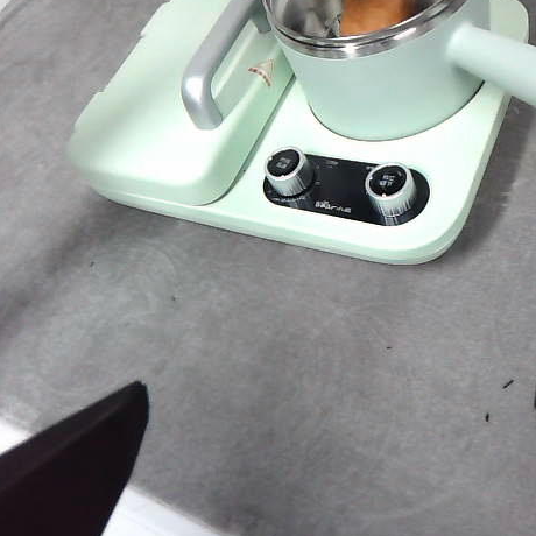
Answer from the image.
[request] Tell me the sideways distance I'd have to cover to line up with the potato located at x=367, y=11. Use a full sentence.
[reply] The left/right displacement of the potato located at x=367, y=11 relative to the tool tip is 18 millimetres right.
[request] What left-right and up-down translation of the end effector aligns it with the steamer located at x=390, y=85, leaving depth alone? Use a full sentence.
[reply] In its own frame, the gripper should go toward the steamer located at x=390, y=85 by 33 millimetres right and 60 millimetres up.
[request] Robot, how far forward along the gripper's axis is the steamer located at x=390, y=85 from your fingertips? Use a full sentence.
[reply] Ignoring sideways offset, the steamer located at x=390, y=85 is ahead of the fingertips along the gripper's pointing direction by 275 millimetres.
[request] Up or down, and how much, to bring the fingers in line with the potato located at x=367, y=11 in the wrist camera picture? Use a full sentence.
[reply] The vertical component of the potato located at x=367, y=11's offset from the gripper axis, in the wrist image, is 107 millimetres up.
